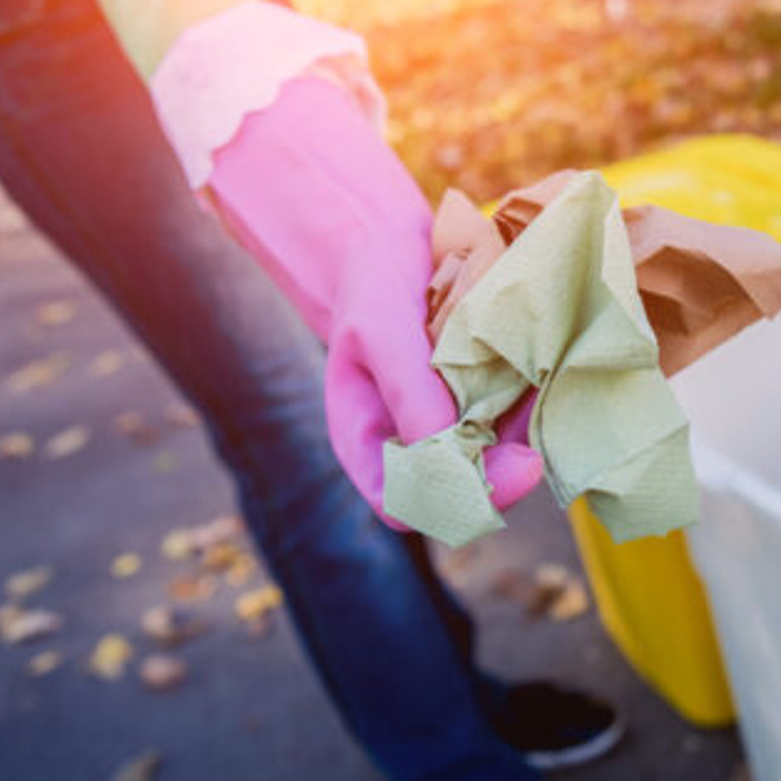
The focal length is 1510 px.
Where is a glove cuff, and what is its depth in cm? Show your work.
Location: (249, 75)
Edge pixels: (155, 108), (359, 38)
Apparent size = √((359 − 155)² + (108 − 38)²) = 216 px
Real size ≈ 12.2 cm
Distance from the camera = focal length × real size / apparent size = 1510 × 12.2 / 216 = 85.3 cm
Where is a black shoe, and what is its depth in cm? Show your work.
Location: (555, 725)
Edge pixels: (496, 715), (620, 737)
Apparent size = √((620 − 496)² + (737 − 715)²) = 126 px
Real size ≈ 12.0 cm
Distance from the camera = focal length × real size / apparent size = 1510 × 12.0 / 126 = 143.8 cm
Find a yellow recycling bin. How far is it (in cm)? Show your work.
Location: (665, 568)
Edge pixels: (650, 682), (764, 140)
Apparent size = √((764 − 650)² + (682 − 140)²) = 554 px
Real size ≈ 49.4 cm
Distance from the camera = focal length × real size / apparent size = 1510 × 49.4 / 554 = 134.6 cm
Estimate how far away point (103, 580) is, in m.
1.919
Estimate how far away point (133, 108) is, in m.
1.079
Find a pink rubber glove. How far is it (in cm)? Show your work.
Location: (341, 264)
Edge pixels: (217, 26), (496, 503)
Apparent size = √((496 − 217)² + (503 − 26)²) = 553 px
Real size ≈ 30.3 cm
Distance from the camera = focal length × real size / apparent size = 1510 × 30.3 / 553 = 82.7 cm
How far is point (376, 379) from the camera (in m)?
0.762
